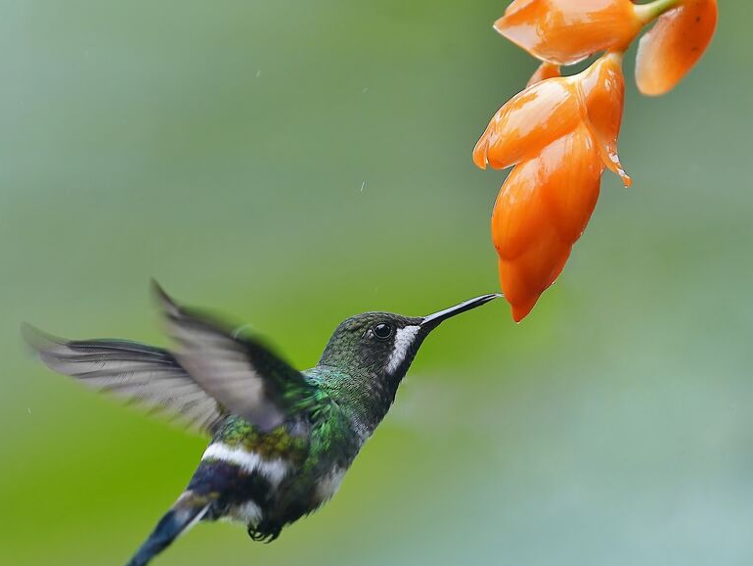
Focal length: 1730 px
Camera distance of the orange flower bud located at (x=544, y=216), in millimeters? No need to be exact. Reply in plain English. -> Relative to the camera, the orange flower bud located at (x=544, y=216) sits at a depth of 239 millimetres.
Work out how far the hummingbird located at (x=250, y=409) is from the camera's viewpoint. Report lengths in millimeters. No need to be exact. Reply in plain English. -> Looking through the camera, the hummingbird located at (x=250, y=409) is about 284 millimetres away.
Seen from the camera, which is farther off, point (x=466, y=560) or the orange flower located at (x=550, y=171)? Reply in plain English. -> Seen from the camera, of point (x=466, y=560) and the orange flower located at (x=550, y=171) the further one is point (x=466, y=560).
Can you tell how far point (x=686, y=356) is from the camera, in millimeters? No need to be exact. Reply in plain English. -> The range from the camera to point (x=686, y=356) is 352 millimetres.
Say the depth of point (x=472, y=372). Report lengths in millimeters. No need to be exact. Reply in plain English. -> Point (x=472, y=372) has a depth from the camera of 359 millimetres.
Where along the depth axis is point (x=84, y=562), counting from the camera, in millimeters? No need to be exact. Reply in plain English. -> Measured from the camera, point (x=84, y=562) is 351 millimetres away.
